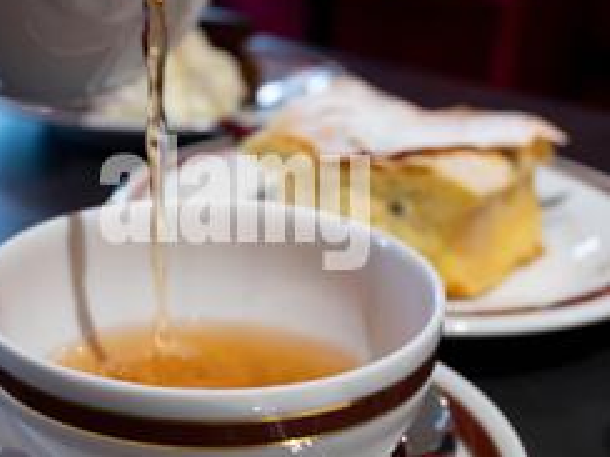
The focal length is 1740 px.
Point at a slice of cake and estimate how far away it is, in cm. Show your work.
Location: (428, 176)
Edge pixels: (281, 113), (541, 226)
Size in pixels = √((541 − 281)² + (226 − 113)²) = 283 px
Actual size ≈ 9.4 cm
Distance = focal length × actual size ÷ size in pixels = 1740 × 9.4 ÷ 283 = 57.8 cm
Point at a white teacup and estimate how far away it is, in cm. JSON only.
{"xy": [188, 428], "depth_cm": 36.1}
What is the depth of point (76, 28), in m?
0.474
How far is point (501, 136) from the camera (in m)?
0.588
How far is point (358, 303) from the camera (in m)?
0.441
